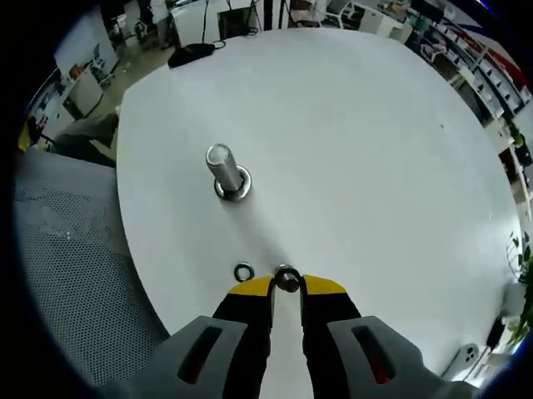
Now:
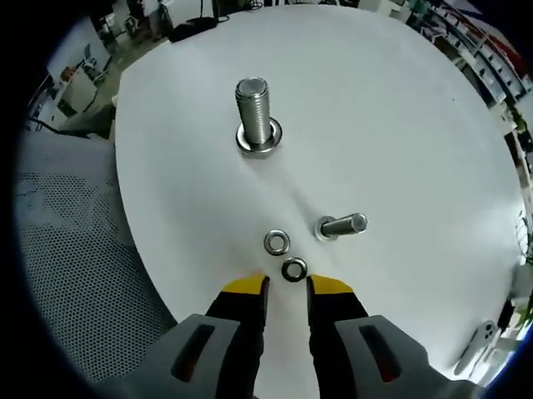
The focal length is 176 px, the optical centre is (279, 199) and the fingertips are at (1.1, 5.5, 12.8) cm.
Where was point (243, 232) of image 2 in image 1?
[221, 259]
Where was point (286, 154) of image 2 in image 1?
[259, 197]
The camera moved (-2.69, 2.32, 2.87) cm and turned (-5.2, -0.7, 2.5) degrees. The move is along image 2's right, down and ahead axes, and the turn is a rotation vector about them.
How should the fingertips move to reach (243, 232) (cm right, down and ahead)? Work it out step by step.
Match in image 1: (221, 259)
Lens distortion: too large to triangulate
Depth by eye ≈ 13.3 cm
Right of the camera = (x − centre x) × depth ÷ focal length = (243 − 279) × 13.3 ÷ 176 = -2.7 cm
Down from the camera = (y − centre y) × depth ÷ focal length = (232 − 199) × 13.3 ÷ 176 = 2.5 cm
From the fingertips = (right, down, depth) − fingertips = (-2.7, 2.5, 13.3) − (1.1, 5.5, 12.8) = (-3.8, -3.0, 0.5) cm
Between the fingers? no
